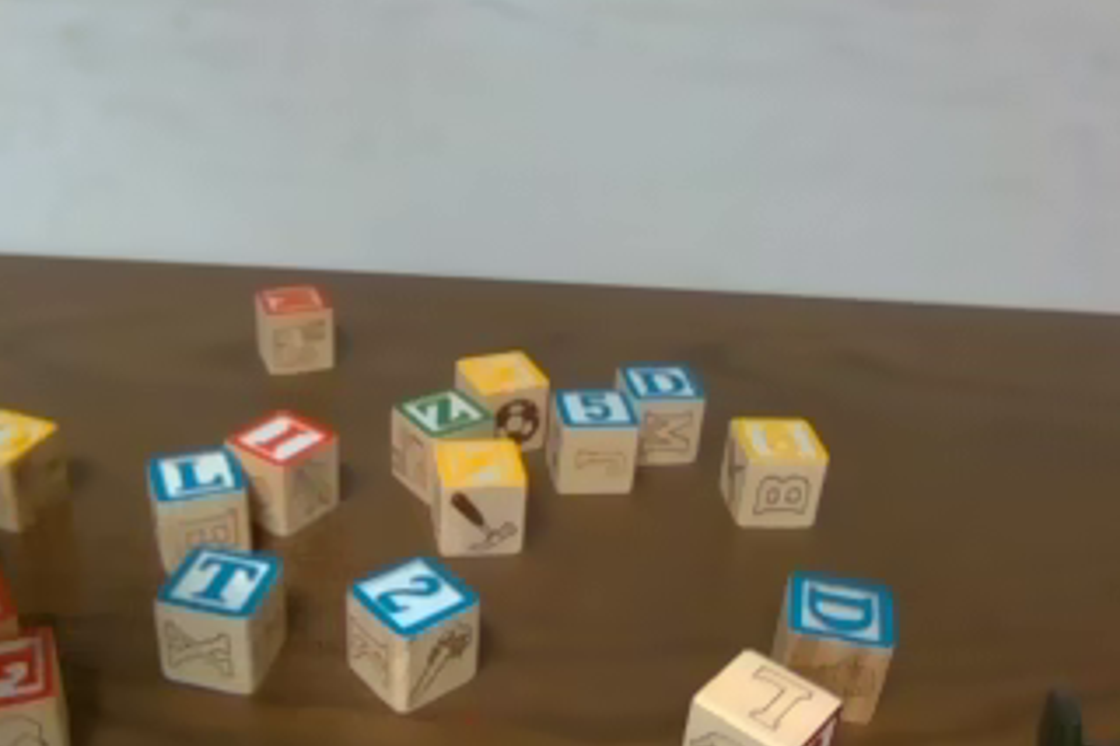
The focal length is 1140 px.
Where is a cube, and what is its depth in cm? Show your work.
Pixel: (222, 604)
Opposite edges: (220, 551), (220, 688)
Apparent span = 688 - 551 = 137 px
Physical span ~ 4.1 cm
Depth = focal length * physical span / apparent span = 1140 * 4.1 / 137 = 34.1 cm
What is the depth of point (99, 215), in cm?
61.5
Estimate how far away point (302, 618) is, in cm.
37.5
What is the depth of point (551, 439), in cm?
44.3
